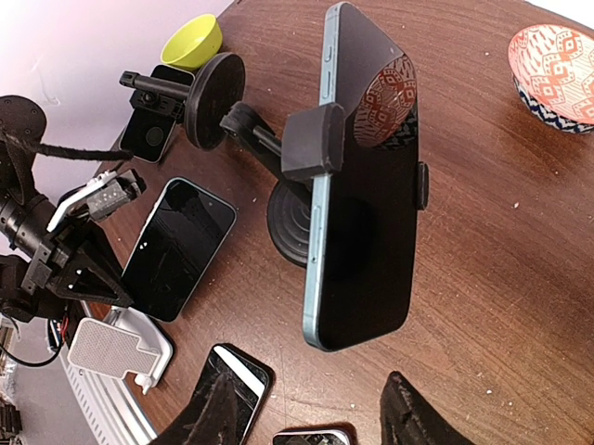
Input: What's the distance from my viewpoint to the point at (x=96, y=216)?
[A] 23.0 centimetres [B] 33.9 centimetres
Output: A
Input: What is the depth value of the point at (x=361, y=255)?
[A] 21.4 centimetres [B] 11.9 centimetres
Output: B
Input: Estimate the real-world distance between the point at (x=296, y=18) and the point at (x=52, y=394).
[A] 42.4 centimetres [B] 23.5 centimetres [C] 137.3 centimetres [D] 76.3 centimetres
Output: D
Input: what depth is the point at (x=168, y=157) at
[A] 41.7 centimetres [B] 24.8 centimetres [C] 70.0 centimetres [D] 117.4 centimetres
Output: A
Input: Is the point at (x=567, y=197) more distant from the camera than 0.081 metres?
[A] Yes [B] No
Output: A
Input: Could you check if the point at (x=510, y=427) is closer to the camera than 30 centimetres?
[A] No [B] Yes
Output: B
